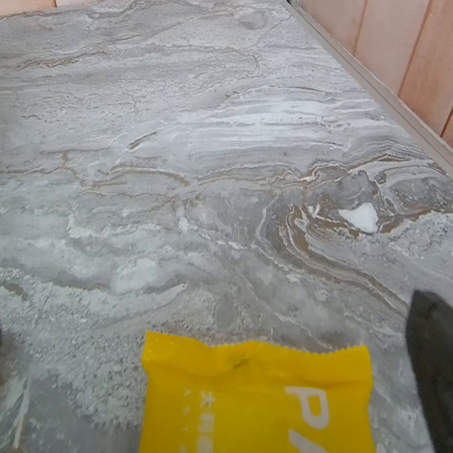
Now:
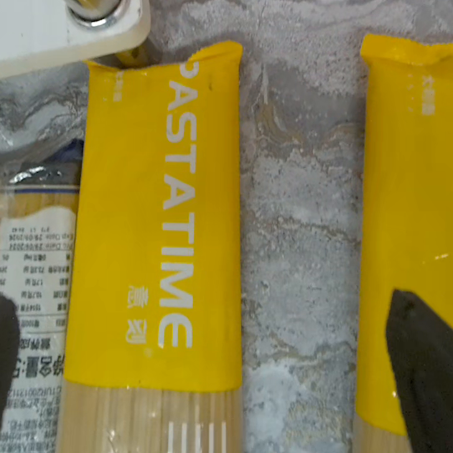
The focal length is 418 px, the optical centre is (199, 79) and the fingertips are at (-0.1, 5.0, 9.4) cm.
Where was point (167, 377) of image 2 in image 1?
out of view
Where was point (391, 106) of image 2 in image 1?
[160, 442]
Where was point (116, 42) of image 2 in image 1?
out of view
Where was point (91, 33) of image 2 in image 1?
out of view
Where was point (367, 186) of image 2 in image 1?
out of view
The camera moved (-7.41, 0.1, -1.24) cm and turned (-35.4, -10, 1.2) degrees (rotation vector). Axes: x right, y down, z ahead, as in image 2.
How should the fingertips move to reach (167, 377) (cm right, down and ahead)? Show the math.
Match in image 1: out of view, so can't triangulate
Depth by eye ≈ 18.7 cm
Right of the camera ≈ -1.4 cm
Down from the camera ≈ 12.5 cm
Offset = (right, down, depth) - fingertips = (-1.4, 12.5, 18.7) - (-0.1, 5.0, 9.4) = (-1.3, 7.5, 9.3) cm
Between the fingers? no
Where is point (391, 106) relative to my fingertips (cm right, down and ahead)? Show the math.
Match in image 1: (160, 442)
Lens distortion: small
Without the rotation = (160, 442) rotated by (35.4, 10, -1.2) degrees = (239, 119)
Shift in x = 239 - 391 = -152 px
Pixels from centre = 239 - 199 = 40 px
Depth = (focal length × move right - pixels from centre × move ahead) / shift = (418 × (-7.41) - 40 × (-1.24)) / (-152) = (-3097.38 - (-49.6)) / (-152) = -3047.78 / (-152) = 20.1 cm
Right of the camera = (x - centre x) × depth / focal length = (391 - 199) × 20.1 / 418 = 9.2 cm
Down from the camera = (y - centre y) × depth / focal length = (106 - 79) × 20.1 / 418 = 1.3 cm
Offset = (right, down, depth) - fingertips = (9.2, 1.3, 20.1) - (-0.1, 5.0, 9.4) = (9.3, -3.7, 10.7) cm
Between the fingers? no
